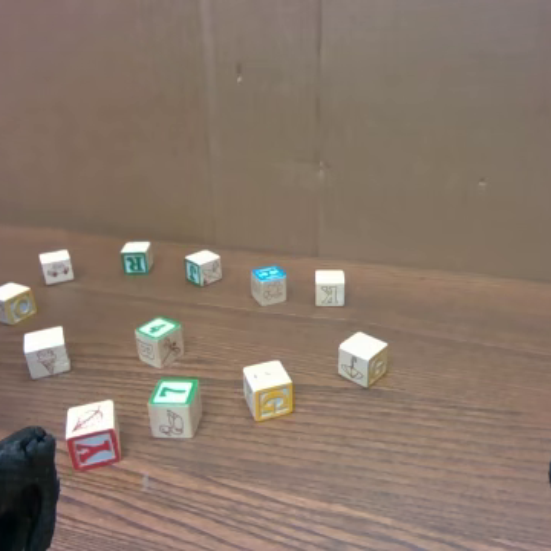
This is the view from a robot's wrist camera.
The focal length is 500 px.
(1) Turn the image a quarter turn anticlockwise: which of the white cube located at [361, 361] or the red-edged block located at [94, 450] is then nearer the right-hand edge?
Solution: The red-edged block.
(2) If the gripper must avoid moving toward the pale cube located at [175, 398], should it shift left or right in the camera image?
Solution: Right.
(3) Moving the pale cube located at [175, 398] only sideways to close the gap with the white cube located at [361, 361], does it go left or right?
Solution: Right.
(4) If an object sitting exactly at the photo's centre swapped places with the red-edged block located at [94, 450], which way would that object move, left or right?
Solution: Left.
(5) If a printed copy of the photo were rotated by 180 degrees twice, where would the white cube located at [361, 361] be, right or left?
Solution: Right.
